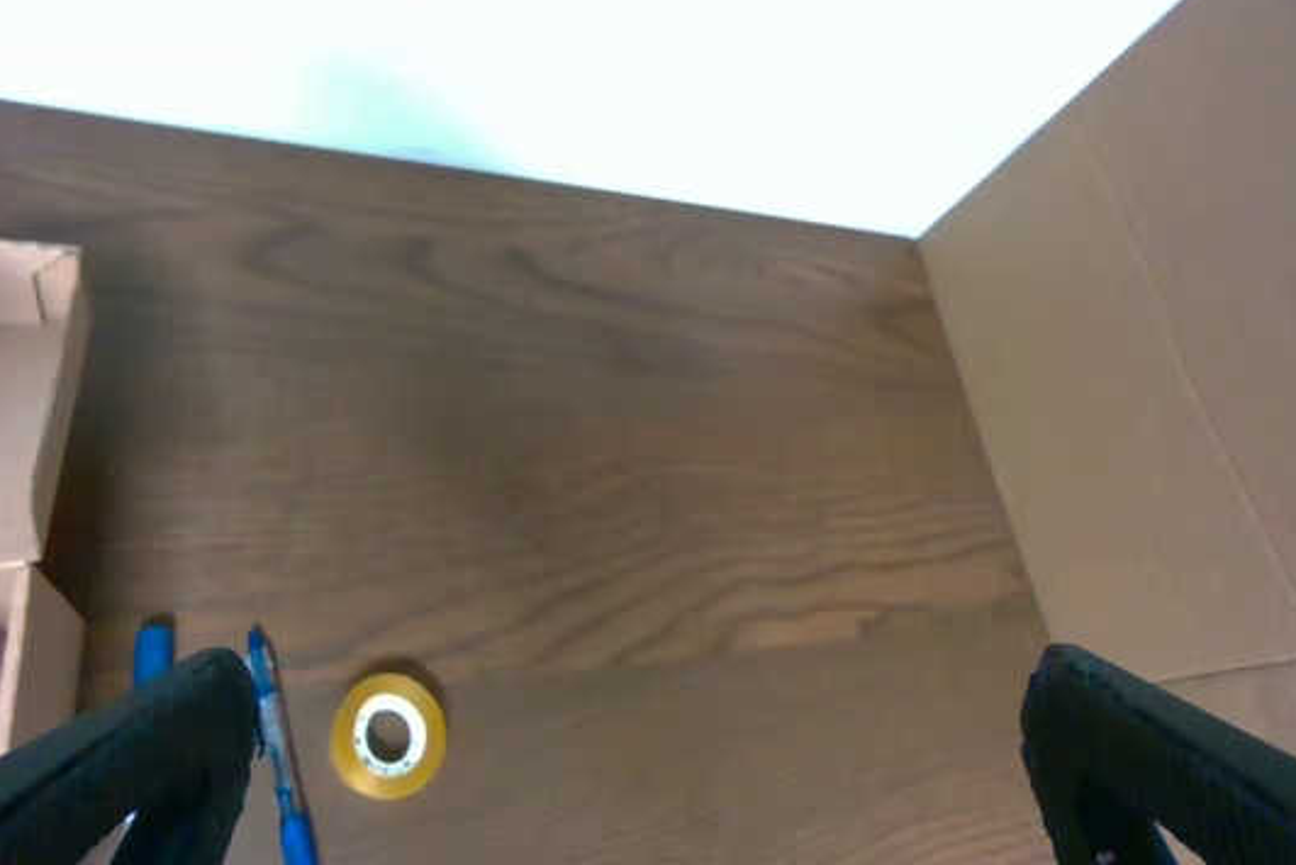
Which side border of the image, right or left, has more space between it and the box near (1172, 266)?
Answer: left
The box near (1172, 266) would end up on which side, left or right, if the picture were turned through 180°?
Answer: left
